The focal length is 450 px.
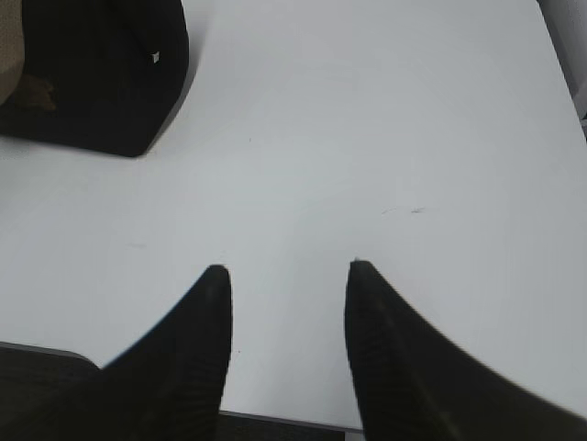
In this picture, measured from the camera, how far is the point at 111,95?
0.407 meters

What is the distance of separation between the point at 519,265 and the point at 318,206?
17.6 centimetres

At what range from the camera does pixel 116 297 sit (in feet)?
1.174

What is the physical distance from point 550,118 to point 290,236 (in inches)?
12.15

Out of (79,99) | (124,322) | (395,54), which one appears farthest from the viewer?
(395,54)

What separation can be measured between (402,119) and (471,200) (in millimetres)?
114

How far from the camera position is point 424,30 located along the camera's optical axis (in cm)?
55.3

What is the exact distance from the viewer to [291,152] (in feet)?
1.457

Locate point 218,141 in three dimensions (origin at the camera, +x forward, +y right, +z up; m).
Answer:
(0.451, -0.077, 0.062)

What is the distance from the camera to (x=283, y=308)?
0.355m

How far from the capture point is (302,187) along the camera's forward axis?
0.421 metres

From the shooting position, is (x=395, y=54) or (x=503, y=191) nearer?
(x=503, y=191)

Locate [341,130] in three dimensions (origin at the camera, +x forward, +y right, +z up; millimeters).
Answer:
(461, 47, 75)

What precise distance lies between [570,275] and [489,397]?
0.371m

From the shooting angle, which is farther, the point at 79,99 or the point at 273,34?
the point at 273,34

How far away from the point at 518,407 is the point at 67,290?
36.8 cm

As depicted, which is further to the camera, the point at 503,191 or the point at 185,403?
the point at 503,191

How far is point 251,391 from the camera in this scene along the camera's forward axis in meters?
0.321

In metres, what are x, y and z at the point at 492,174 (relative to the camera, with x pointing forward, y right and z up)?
(0.433, 0.189, 0.028)

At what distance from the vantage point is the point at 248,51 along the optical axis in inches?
20.73

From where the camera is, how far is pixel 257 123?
465 mm

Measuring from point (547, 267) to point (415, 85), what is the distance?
9.17 inches

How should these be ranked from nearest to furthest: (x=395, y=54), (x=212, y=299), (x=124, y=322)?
(x=212, y=299)
(x=124, y=322)
(x=395, y=54)
